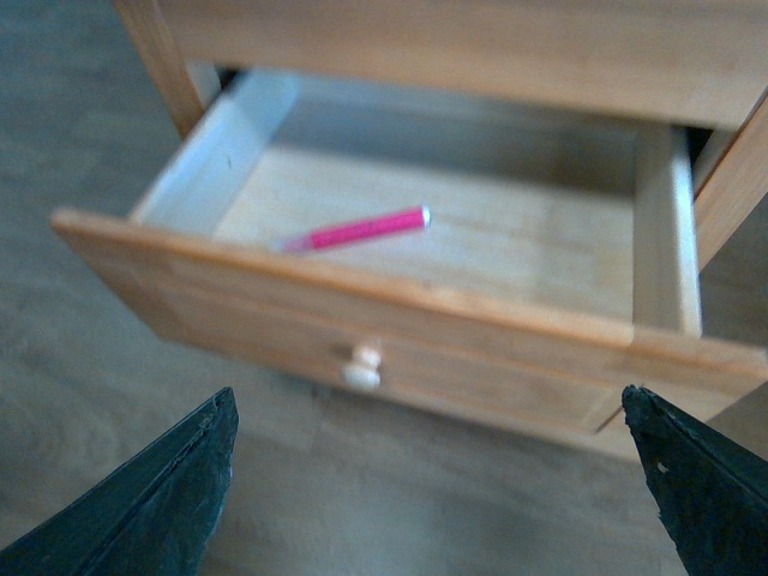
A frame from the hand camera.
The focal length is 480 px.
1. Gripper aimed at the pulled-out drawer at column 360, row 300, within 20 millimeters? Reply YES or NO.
NO
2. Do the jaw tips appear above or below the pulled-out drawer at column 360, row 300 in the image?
below
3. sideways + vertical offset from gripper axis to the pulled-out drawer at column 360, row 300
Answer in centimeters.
2 centimeters to the left; 5 centimeters down
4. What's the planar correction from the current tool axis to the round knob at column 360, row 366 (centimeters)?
2 centimeters to the left; 11 centimeters down
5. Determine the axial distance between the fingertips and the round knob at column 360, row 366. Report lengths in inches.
around 6 inches
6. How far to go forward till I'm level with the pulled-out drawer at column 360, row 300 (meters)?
around 0.13 meters
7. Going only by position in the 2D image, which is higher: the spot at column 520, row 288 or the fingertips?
the spot at column 520, row 288
